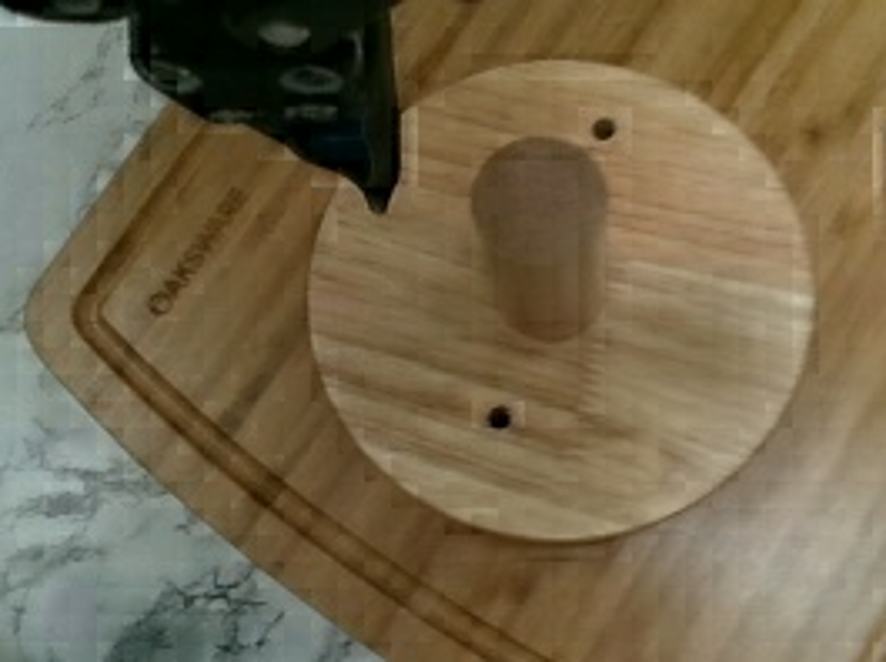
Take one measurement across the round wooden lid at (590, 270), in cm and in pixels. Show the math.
Physical span ≈ 13.9 cm
Opposite edges: (404, 484), (723, 119)
Apparent span = √((723 - 404)² + (484 - 119)²) = 485 px
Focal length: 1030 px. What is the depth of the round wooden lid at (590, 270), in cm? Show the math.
Distance from the camera = focal length · physical span / apparent span = 1030 · 13.9 / 485 = 29.5 cm
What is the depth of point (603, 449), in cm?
28.1
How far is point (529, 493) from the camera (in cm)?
28.1
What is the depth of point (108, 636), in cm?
33.2
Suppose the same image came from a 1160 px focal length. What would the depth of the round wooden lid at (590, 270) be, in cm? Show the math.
Distance from the camera = focal length · physical span / apparent span = 1160 · 13.9 / 485 = 33.2 cm
